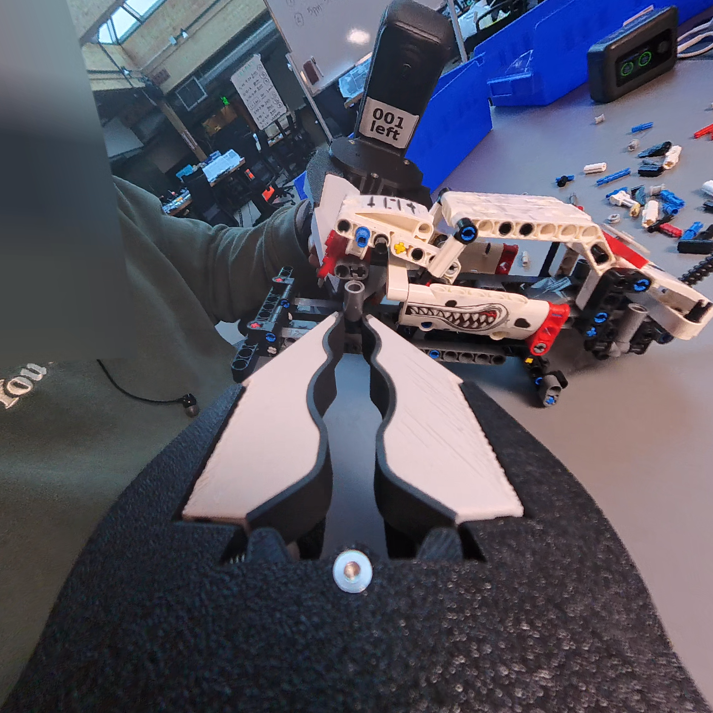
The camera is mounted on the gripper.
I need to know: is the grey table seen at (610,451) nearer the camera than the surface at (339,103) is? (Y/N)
Y

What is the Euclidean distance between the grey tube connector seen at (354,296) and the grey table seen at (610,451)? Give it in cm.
I'd say 13.3 cm.

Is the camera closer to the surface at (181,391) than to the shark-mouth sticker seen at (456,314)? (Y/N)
N

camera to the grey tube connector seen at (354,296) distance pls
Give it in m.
Maybe 0.134 m.

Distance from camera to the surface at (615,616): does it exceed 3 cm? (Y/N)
Y

